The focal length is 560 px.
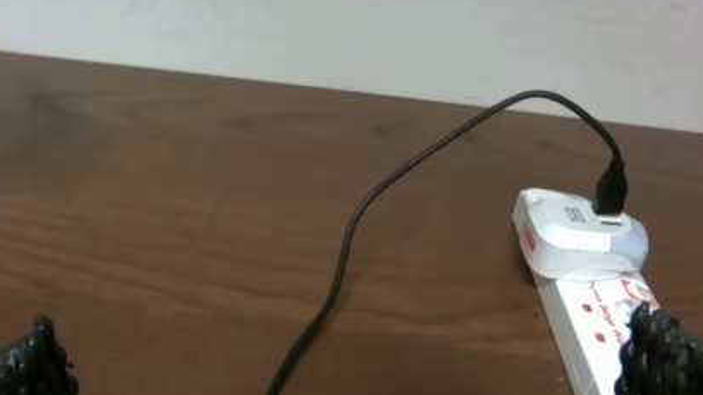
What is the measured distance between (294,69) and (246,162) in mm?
176

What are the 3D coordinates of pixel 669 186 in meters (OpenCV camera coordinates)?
(0.285, -0.010, 0.505)

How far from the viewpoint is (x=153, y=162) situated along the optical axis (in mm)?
463

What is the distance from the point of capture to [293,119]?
55.4cm

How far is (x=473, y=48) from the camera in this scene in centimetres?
58.7

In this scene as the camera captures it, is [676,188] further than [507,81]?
No

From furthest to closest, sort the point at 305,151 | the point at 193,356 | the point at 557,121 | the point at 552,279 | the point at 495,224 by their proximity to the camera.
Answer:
the point at 557,121
the point at 305,151
the point at 495,224
the point at 552,279
the point at 193,356

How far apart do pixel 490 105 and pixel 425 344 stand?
367 mm

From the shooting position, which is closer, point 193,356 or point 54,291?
point 193,356

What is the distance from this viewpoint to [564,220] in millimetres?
341

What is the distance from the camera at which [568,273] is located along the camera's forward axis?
0.343m

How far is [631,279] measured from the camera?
0.350 m

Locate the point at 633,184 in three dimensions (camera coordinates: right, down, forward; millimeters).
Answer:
(251, -12, 502)

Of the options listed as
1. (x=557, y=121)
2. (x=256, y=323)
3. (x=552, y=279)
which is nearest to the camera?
(x=256, y=323)

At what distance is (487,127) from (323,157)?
186 mm

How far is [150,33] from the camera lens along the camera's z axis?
595 mm

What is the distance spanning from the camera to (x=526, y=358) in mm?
324

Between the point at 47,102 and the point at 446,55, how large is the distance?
1.347 feet

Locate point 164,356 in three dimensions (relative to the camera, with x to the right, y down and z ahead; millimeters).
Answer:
(-101, 86, 301)

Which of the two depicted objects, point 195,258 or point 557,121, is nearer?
point 195,258

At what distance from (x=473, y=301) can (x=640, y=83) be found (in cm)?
38.2

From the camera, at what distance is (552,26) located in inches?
22.43

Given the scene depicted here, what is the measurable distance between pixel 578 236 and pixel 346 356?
0.153 m
